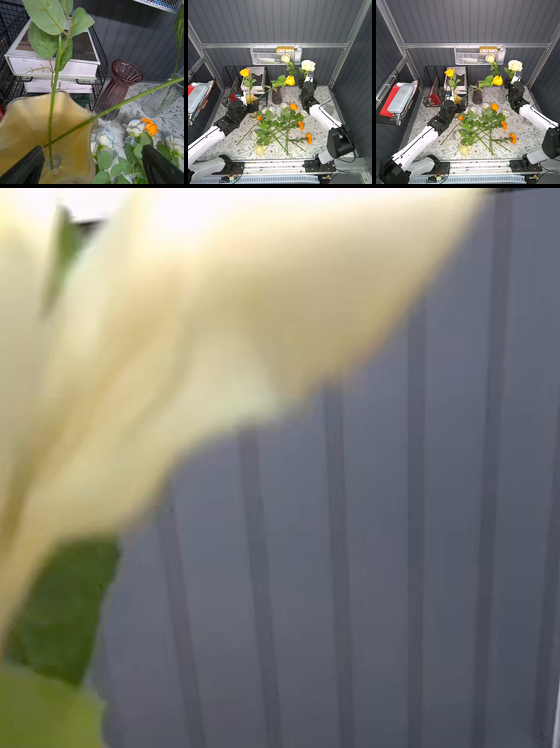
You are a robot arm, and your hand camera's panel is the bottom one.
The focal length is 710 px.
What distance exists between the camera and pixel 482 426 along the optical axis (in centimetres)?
46.3

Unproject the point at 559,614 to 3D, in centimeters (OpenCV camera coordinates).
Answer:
(20.5, 10.1, 53.7)

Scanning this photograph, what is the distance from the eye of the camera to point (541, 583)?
1.708ft

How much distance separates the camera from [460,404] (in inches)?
17.85

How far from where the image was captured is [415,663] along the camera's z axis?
0.510m

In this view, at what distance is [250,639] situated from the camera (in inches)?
18.24

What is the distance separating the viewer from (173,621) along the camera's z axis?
44.3cm

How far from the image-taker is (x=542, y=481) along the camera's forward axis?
49.1 centimetres

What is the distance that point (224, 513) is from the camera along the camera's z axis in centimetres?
42.9

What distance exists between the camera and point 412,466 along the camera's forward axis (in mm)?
458

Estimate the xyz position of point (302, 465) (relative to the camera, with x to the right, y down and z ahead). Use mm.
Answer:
(12, -2, 435)

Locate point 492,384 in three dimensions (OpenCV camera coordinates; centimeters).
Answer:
(13.2, -4.9, 45.6)
